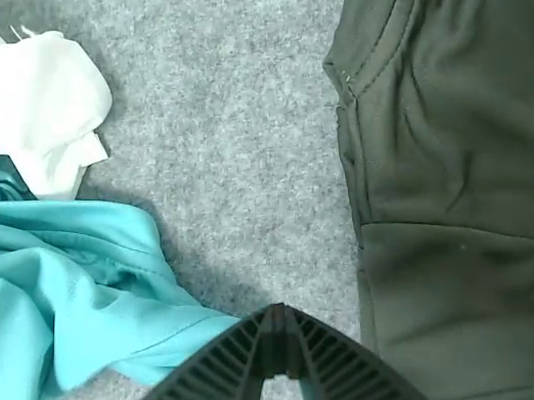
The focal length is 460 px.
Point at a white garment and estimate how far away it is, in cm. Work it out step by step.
Position in the image: (44, 105)
Opposite edges: (50, 31), (50, 197)
Apparent size = 197 − 31 = 166 px
True size ≈ 7.0 cm
Depth = focal length × true size ÷ apparent size = 460 × 7.0 ÷ 166 = 19.4 cm
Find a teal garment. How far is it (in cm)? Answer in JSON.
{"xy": [59, 289], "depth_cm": 17.2}
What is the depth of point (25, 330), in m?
0.168
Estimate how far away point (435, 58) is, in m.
0.189
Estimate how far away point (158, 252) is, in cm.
19.7
